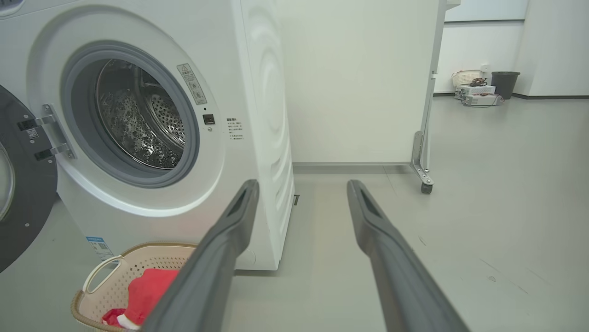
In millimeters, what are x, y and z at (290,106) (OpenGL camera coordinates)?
(-14, 344, -1040)

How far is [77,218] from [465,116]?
9.055ft

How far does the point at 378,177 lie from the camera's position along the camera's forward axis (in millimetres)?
1173

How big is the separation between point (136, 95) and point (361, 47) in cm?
84.3

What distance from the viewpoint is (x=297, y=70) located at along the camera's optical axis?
0.967 metres

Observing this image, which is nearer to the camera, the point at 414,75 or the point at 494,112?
the point at 414,75

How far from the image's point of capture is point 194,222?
0.591 m

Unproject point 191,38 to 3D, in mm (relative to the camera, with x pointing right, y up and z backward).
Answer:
(-181, 254, -398)

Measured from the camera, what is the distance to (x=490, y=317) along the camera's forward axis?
503mm

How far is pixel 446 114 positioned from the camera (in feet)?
7.332

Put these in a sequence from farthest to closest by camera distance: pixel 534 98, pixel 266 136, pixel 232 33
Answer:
pixel 534 98 > pixel 266 136 > pixel 232 33

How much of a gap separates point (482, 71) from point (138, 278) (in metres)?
4.277

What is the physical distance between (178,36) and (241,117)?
175mm

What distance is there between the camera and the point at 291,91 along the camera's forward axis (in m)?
1.009

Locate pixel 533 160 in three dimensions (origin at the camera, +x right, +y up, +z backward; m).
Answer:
(1.293, 0.112, -1.156)

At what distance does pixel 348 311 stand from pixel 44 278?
38.94 inches

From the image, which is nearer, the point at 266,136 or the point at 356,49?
the point at 266,136

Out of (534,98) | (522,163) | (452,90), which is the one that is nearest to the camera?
(522,163)

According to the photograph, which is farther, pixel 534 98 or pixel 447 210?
pixel 534 98

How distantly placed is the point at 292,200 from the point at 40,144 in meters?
0.804

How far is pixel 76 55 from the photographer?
44.4cm

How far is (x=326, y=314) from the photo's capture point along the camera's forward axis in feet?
1.832

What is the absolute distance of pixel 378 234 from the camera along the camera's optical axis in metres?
0.089
